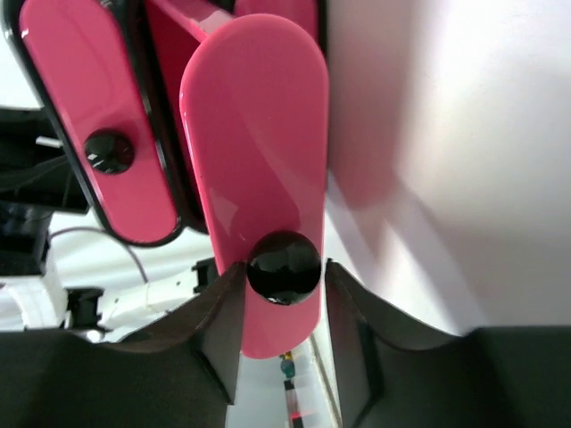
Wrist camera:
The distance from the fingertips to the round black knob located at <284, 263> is 1.5 cm.
